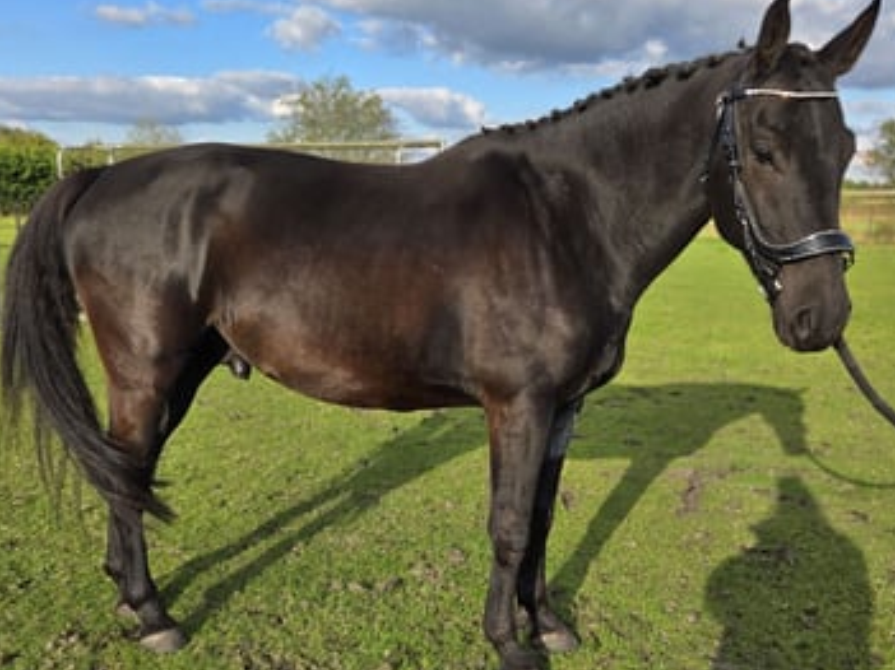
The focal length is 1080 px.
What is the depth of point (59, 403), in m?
2.929
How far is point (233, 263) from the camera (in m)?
2.927
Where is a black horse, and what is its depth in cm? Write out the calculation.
Position in the image: (429, 284)
Edges: (8, 391), (842, 169)
Size in the image = sqrt((842 - 8)**2 + (391 - 169)**2) = 863 px
True size ~ 225.0 cm
Depth = focal length * true size / size in the image = 1080 * 225.0 / 863 = 281.6 cm
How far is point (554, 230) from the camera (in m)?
2.755
